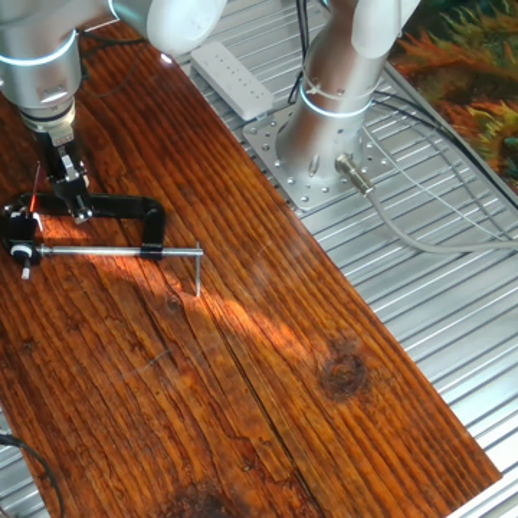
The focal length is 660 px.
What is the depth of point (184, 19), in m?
0.649
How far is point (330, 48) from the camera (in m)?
1.012
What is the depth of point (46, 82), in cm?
73.7
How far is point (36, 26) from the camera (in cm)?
67.0
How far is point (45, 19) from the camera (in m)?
0.668
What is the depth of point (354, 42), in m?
0.973
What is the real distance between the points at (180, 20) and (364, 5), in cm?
37.6
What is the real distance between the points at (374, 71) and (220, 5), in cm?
45.0
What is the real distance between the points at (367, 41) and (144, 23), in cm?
44.3
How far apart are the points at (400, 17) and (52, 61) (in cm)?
52.8
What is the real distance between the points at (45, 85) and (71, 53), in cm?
4.7
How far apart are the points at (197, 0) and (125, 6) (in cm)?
7.4
